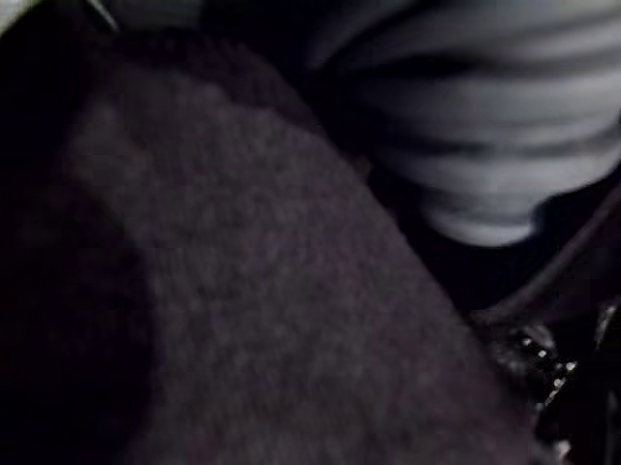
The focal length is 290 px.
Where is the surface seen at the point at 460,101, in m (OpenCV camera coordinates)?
(0.038, -0.037, 0.077)

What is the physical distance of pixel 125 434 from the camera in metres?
0.066

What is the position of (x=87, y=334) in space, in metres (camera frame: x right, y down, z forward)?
(-0.058, 0.024, 0.075)

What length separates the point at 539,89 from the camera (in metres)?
0.072

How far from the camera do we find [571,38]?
66 millimetres

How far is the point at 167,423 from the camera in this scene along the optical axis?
0.070 m

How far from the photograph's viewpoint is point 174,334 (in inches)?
3.21

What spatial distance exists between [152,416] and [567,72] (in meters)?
0.129

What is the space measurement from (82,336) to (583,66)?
0.458ft

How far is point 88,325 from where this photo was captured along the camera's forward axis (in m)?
0.076

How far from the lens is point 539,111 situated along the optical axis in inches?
2.95

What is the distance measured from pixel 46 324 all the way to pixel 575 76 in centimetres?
14.3

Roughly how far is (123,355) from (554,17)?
0.130m

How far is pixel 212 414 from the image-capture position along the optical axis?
2.90 inches
